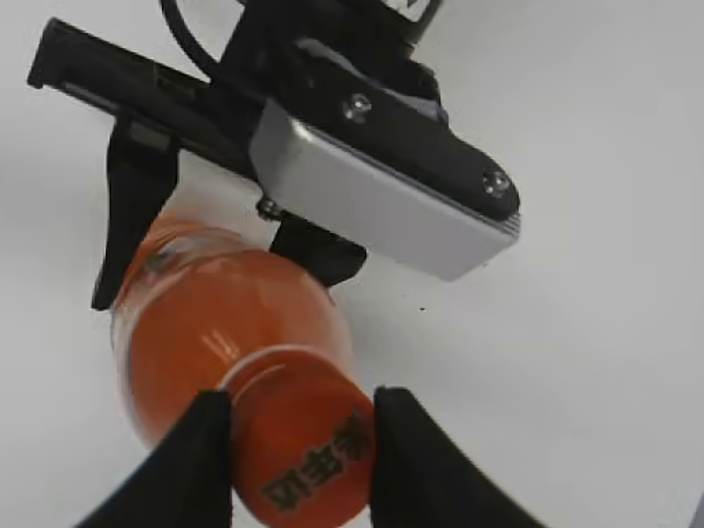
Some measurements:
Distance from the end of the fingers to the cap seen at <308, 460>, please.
9 millimeters
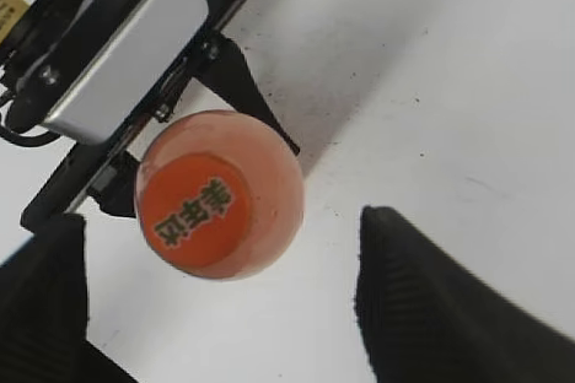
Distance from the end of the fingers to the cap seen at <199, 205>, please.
33 millimeters
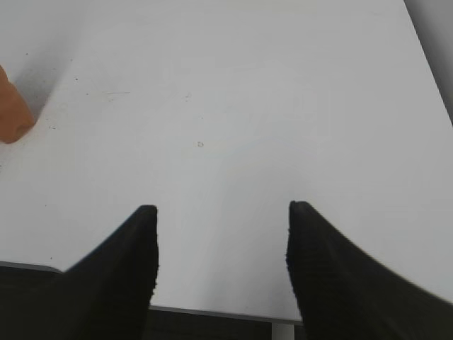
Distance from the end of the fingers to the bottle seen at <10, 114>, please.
348 millimeters
